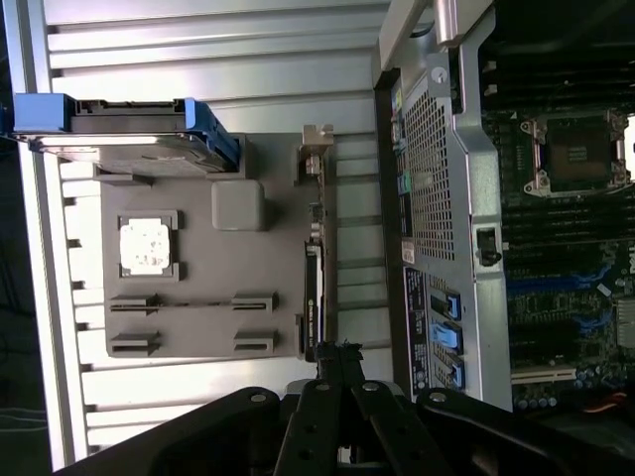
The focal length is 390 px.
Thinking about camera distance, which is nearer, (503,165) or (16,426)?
(503,165)

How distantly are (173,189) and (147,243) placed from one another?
0.054 metres

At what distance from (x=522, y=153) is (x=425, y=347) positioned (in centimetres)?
19.7

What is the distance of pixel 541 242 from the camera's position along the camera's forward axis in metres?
0.351

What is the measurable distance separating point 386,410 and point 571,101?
0.372 m

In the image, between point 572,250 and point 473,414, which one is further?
point 572,250

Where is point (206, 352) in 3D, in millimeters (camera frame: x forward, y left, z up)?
(365, 103, -103)

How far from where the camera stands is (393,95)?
0.339 m

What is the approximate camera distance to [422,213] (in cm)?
28.7

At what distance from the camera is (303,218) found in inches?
14.31

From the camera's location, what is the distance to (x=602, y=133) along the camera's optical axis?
0.349 m

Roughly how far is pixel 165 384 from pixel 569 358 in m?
0.381

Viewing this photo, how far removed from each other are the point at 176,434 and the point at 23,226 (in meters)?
1.476

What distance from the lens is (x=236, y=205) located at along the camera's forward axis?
0.733ft

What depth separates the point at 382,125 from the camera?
34.9cm

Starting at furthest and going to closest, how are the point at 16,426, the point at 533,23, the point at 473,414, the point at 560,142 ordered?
the point at 16,426, the point at 560,142, the point at 533,23, the point at 473,414

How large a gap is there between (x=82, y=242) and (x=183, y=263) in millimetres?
101

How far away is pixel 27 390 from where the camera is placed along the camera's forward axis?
1.239m

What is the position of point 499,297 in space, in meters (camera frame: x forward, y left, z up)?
(0.204, -0.096, -0.029)

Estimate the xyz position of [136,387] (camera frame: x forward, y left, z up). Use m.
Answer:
(0.375, 0.174, -0.140)

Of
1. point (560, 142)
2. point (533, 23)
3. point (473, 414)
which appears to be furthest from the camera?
point (560, 142)

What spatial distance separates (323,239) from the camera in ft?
0.957

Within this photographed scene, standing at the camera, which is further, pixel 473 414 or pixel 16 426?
pixel 16 426
